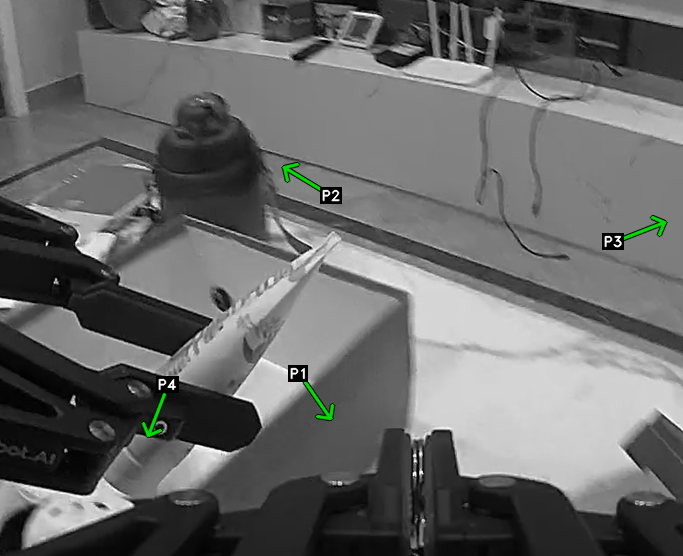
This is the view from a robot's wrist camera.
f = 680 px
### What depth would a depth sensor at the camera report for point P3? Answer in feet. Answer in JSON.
{"value_ft": 4.3}

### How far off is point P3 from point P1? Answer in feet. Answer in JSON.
{"value_ft": 3.8}

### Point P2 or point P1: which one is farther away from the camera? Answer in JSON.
{"value": "point P2"}

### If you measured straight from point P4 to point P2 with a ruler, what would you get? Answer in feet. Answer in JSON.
{"value_ft": 5.9}

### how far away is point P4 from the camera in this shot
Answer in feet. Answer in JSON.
{"value_ft": 0.6}

